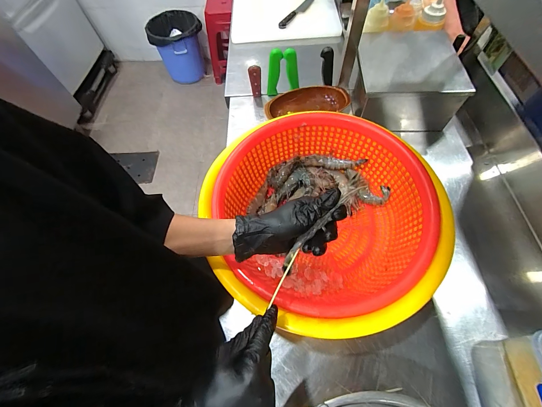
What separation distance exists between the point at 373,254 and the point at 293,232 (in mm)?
263

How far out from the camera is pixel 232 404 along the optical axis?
23.6 centimetres

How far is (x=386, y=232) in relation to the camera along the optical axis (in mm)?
525

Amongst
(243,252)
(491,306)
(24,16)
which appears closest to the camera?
(243,252)

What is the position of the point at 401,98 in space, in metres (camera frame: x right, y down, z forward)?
(0.299, -0.242, 0.580)

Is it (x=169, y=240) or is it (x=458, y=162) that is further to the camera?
(x=458, y=162)

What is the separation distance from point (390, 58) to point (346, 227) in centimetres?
45.8

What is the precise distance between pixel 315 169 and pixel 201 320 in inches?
15.24

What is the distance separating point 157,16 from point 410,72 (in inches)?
77.09

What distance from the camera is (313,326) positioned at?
13.65 inches

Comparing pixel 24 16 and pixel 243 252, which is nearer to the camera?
pixel 243 252

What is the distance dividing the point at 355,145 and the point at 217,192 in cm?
31.1

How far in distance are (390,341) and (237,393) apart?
318mm

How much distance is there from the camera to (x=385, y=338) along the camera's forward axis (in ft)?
1.45

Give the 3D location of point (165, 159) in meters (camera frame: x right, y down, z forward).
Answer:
(-0.758, -0.318, 1.811)

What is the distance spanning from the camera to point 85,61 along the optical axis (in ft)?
5.90

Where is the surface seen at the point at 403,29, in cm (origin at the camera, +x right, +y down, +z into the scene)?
(36.1, -47.2, 68.7)

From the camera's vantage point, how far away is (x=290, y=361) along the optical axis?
44.3 cm

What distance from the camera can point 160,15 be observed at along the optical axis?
1.80 metres

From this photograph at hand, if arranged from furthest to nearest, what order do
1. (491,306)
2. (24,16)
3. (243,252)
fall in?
(24,16), (491,306), (243,252)

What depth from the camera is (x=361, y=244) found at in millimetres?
526

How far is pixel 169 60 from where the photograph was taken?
71.99 inches

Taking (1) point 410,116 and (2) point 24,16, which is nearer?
(1) point 410,116
